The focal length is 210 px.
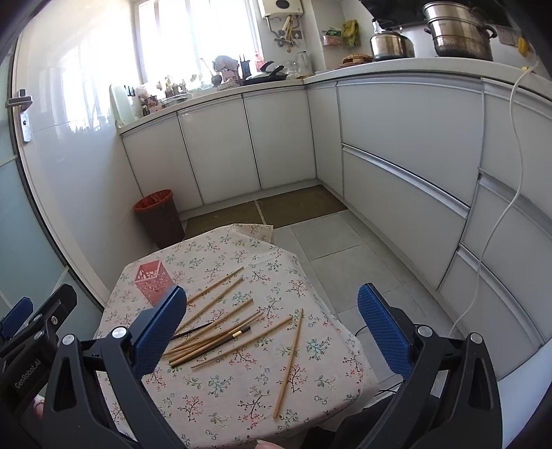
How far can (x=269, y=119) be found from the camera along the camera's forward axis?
1188 mm

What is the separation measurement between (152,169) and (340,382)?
141.3 cm

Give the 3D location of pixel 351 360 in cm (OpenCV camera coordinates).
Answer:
(14.4, 24.0, 31.4)

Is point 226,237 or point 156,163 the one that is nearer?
point 226,237

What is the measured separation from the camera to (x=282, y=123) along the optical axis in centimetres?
121.5

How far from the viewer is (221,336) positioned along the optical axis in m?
0.401

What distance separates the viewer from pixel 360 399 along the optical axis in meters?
0.256

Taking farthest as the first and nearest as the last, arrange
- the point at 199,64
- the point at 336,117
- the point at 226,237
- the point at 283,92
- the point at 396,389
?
the point at 199,64 > the point at 283,92 > the point at 336,117 > the point at 226,237 > the point at 396,389

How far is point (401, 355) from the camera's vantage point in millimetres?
63

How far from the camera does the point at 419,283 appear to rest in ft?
2.258

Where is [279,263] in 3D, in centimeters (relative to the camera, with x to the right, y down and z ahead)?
(2.0, 9.4, 56.9)

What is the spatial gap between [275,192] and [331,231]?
1.870 ft

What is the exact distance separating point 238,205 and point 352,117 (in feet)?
3.131

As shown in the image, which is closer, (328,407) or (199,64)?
(328,407)

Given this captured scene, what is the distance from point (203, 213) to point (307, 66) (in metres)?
1.437

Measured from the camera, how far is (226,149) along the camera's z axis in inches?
48.45

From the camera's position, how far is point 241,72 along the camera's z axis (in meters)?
1.395
